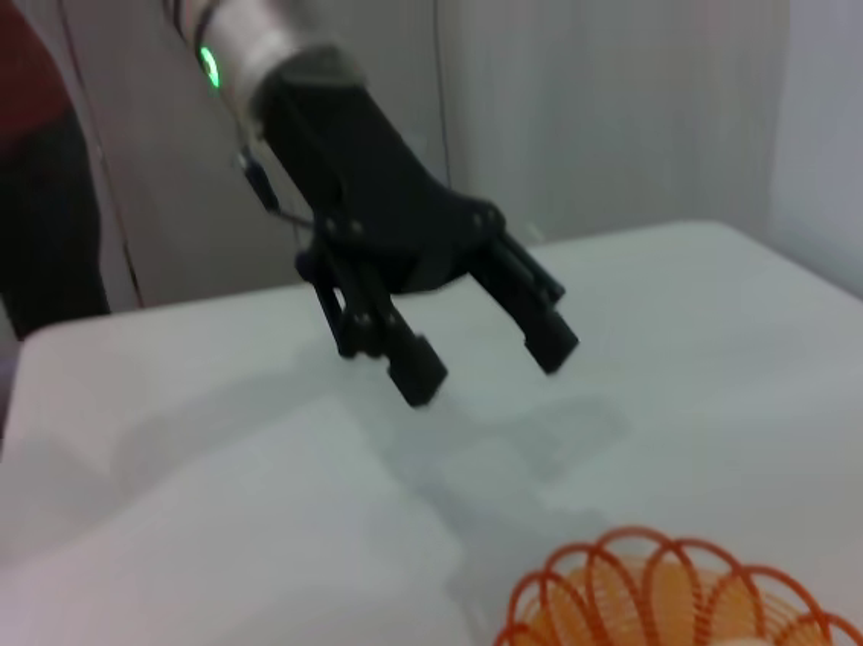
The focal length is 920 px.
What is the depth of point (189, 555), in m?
0.481
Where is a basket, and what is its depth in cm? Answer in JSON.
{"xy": [618, 608], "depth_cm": 38.6}
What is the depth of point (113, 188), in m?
1.975
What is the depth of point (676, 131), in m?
1.055
